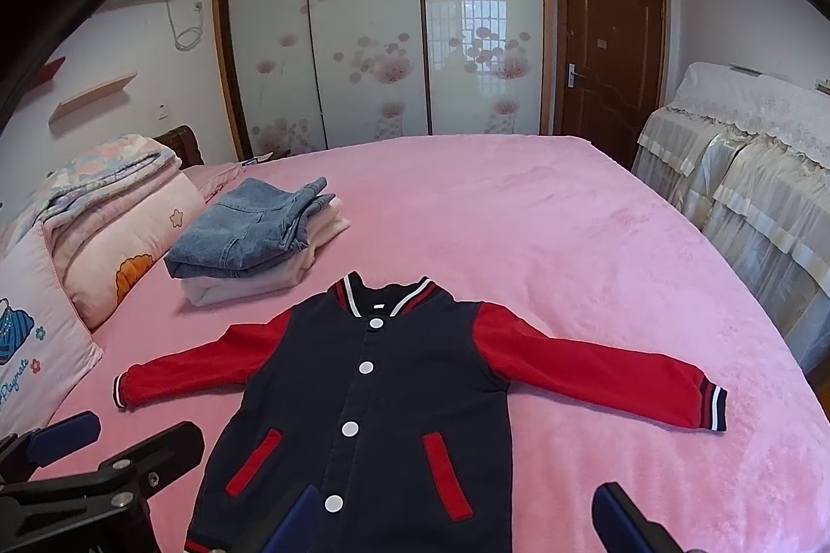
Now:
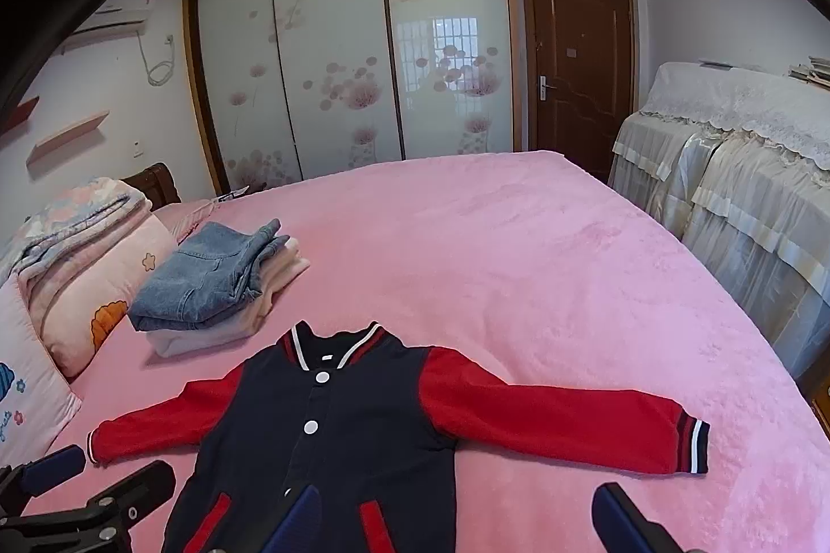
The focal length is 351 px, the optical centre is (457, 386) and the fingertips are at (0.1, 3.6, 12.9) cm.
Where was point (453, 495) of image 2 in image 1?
[508, 431]
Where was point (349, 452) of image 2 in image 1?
[407, 392]
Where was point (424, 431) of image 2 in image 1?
[481, 374]
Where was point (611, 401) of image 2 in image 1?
[643, 361]
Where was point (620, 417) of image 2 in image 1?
[651, 376]
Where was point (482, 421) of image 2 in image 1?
[534, 367]
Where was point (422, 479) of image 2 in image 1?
[480, 417]
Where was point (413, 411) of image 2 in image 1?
[469, 356]
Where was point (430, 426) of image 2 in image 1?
[487, 369]
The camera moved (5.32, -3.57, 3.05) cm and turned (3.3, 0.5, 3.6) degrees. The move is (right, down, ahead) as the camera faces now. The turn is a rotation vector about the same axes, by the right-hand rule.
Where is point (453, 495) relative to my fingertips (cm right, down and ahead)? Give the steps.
Match in image 1: (508, 431)
Lens distortion: small
With the camera's turn undone = (508, 431) rotated by (-3.3, -0.5, -3.6) degrees = (509, 448)
Shift in x = 509 - 453 = 56 px
Pixels from centre = 509 - 457 = 52 px
Depth = (focal length * move right - pixels from centre * move ahead) / shift = (351 * 5.32 - 52 * 3.05) / 56 = (1867.32 - 158.6) / 56 = 1708.72 / 56 = 30.5 cm
Right of the camera ~ -0.4 cm
Down from the camera ~ 9.8 cm
Offset = (right, down, depth) - fingertips = (-0.4, 9.8, 30.5) - (0.1, 3.6, 12.9) = (-0.5, 6.2, 17.6) cm
Is that point where the fingertips would close? no
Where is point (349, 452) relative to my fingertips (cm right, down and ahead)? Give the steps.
Match in image 1: (407, 392)
Lens distortion: too large to triangulate
Depth ~ 32.6 cm
Right of the camera ~ -10.5 cm
Down from the camera ~ 6.5 cm
Offset = (right, down, depth) - fingertips = (-10.5, 6.5, 32.6) - (0.1, 3.6, 12.9) = (-10.6, 2.9, 19.7) cm
Is that point where the fingertips would close? no
